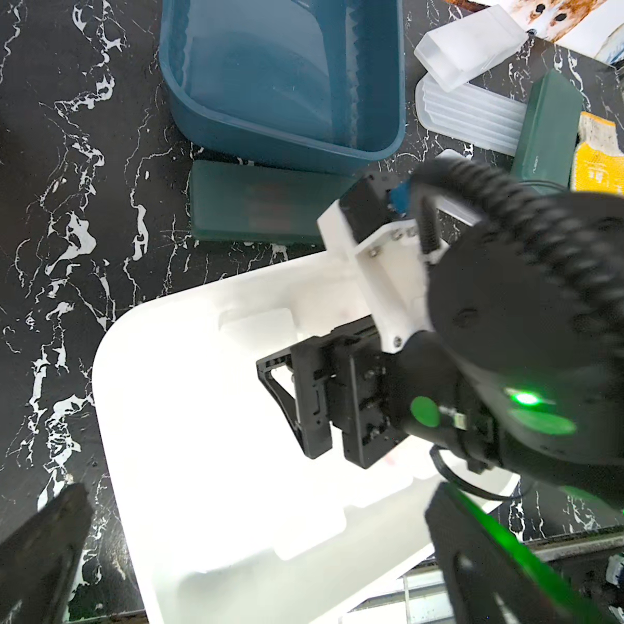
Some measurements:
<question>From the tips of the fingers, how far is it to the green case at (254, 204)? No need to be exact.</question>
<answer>~29 cm</answer>
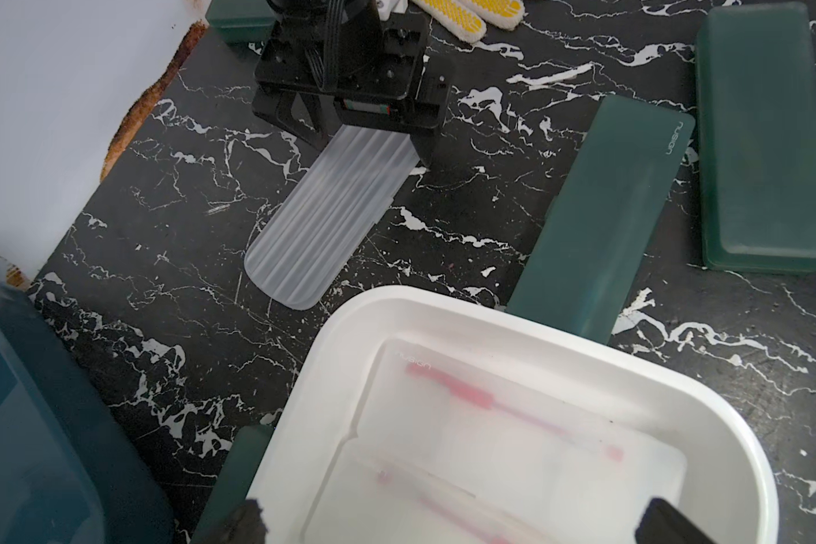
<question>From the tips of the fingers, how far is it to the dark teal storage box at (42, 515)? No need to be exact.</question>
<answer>~42 cm</answer>
